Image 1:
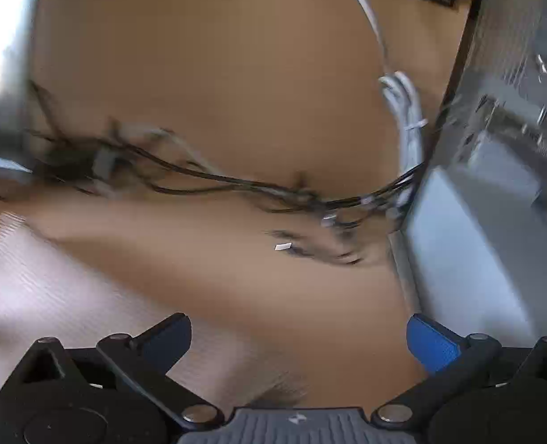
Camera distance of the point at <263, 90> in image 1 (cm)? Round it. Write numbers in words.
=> thirty-seven centimetres
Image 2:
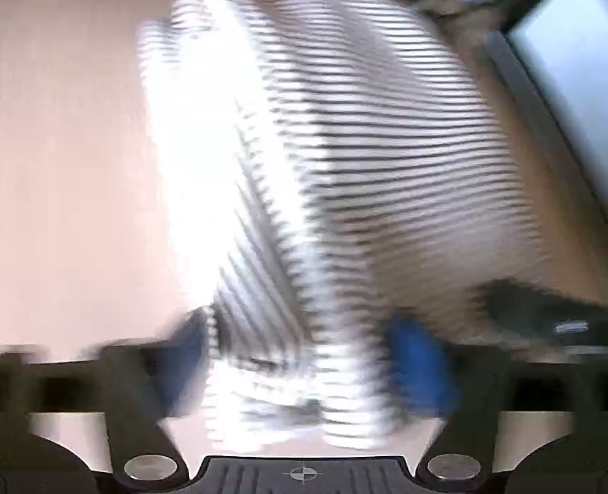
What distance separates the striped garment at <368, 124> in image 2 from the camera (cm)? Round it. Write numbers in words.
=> fifteen centimetres
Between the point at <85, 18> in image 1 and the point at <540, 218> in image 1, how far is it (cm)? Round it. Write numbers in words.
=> fifty-nine centimetres
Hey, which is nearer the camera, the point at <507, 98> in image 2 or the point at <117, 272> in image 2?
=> the point at <117, 272> in image 2
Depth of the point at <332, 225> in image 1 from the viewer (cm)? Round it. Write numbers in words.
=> thirty-nine centimetres
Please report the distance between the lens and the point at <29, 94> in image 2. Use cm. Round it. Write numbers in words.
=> nineteen centimetres
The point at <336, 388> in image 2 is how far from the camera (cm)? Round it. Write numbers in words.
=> thirteen centimetres
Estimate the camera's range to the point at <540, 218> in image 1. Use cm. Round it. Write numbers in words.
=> twenty-six centimetres
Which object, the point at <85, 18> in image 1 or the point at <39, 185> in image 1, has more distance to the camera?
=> the point at <39, 185> in image 1
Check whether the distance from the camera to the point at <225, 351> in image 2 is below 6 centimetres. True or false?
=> false
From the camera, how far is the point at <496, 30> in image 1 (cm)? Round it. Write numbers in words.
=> nineteen centimetres
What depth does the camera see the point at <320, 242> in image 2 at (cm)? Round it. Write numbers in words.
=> thirteen centimetres
